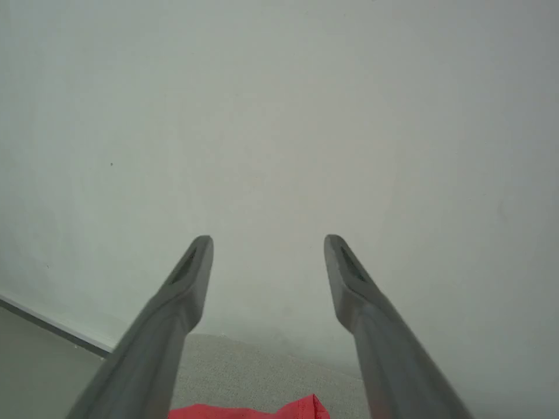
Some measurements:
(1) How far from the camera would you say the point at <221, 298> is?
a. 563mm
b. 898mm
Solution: a
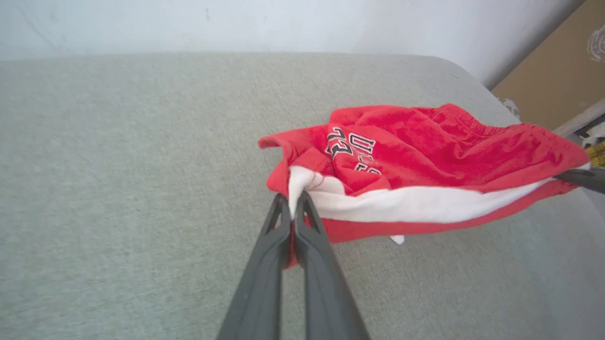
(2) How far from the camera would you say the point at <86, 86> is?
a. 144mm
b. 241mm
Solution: b
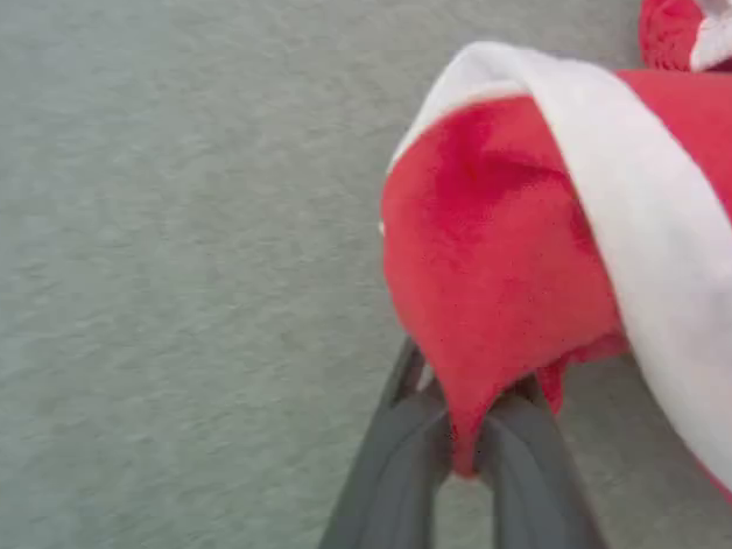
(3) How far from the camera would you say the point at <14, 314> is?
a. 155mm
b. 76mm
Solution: a
